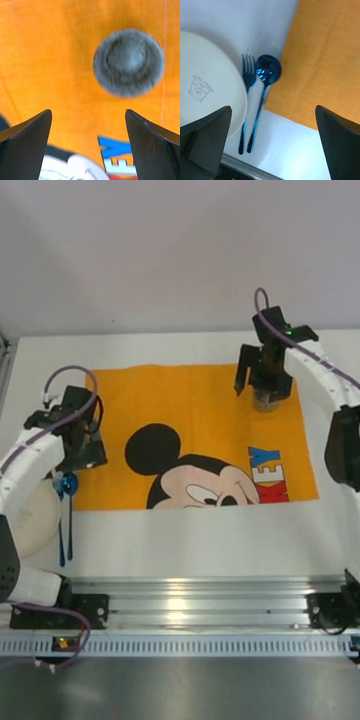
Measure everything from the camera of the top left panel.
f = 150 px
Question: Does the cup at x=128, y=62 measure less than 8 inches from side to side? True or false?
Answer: True.

